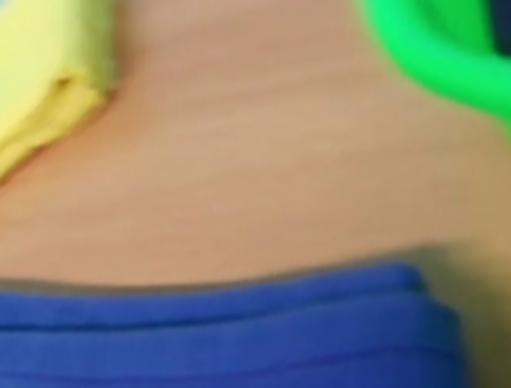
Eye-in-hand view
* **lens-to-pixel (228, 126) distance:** 0.34m
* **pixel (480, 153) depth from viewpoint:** 0.26m
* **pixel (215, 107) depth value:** 0.35m
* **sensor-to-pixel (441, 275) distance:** 0.24m
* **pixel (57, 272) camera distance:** 0.34m
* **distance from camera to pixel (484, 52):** 0.24m
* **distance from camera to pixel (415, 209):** 0.26m
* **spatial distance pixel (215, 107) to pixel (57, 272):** 0.12m
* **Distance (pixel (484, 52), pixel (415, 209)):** 0.07m
